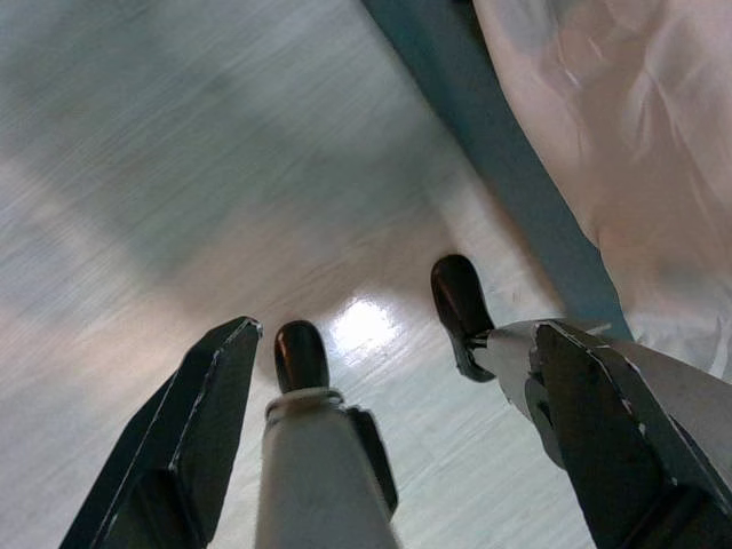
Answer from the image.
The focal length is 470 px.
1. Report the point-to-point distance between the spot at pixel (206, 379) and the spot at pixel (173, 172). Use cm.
Close to 58.6 cm.
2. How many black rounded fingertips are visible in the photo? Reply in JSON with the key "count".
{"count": 2}
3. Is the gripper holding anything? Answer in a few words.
No, it is empty.
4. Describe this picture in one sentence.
A gripper with grey and black fingers is seen over a pale, shiny, streaked surface, with a blue-grey strip and a wrinkled, light pinkish material at the upper right.
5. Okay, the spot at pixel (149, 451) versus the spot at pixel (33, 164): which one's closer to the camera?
Looks like the spot at pixel (149, 451).
